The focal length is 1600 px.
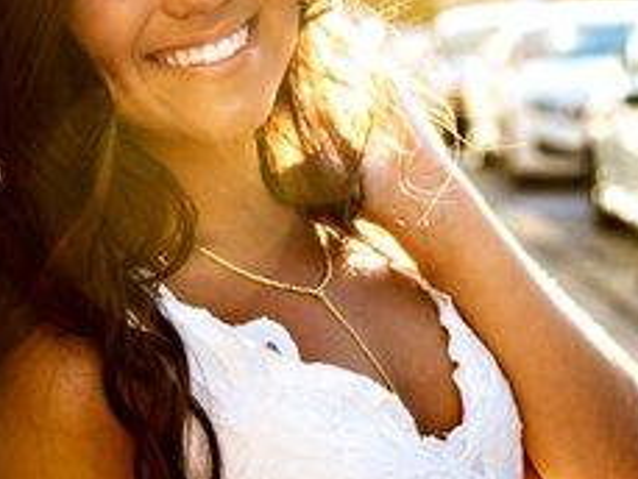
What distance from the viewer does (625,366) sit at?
2421mm

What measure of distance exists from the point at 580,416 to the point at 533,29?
47.1 ft

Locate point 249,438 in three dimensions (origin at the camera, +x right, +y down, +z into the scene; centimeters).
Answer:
(-8, 23, 187)

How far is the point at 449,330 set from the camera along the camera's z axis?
2244 millimetres

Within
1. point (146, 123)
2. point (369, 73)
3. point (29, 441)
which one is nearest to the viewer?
point (29, 441)

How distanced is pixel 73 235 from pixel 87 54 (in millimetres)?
260

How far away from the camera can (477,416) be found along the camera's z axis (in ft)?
6.97

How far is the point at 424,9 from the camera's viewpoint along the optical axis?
68.2 m

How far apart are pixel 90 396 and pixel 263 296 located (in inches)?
17.2

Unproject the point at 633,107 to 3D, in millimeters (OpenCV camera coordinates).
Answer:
(2035, -859, 10410)

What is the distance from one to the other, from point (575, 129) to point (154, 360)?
13433mm

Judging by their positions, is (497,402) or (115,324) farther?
(497,402)

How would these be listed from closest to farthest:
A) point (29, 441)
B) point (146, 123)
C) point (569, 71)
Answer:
point (29, 441) → point (146, 123) → point (569, 71)

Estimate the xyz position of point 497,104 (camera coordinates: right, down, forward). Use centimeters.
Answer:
(181, -138, 1631)

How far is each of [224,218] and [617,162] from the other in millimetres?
9610

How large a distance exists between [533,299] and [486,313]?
75mm

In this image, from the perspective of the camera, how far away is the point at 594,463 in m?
2.34

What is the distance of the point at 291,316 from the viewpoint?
6.98ft

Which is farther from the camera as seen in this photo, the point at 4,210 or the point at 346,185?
the point at 346,185

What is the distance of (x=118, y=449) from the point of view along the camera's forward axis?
177 cm

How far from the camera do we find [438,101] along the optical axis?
293cm

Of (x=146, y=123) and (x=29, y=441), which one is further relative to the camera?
(x=146, y=123)

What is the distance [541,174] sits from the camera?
51.0 feet
